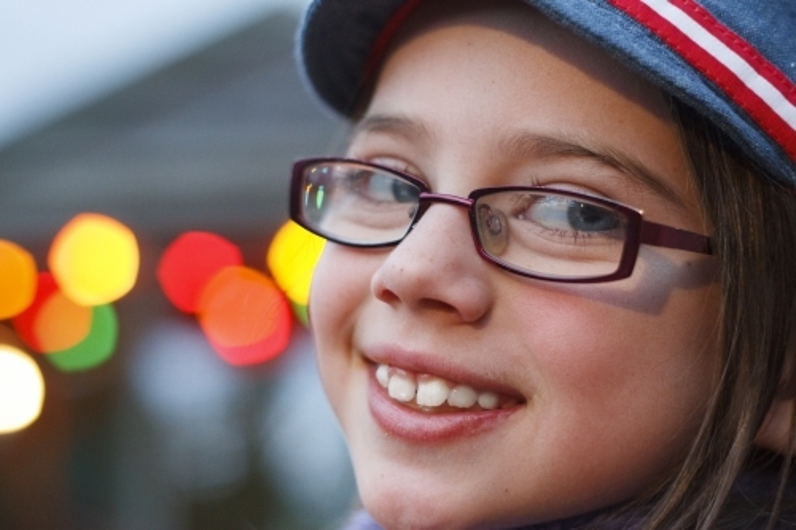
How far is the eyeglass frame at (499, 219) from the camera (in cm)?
49.3
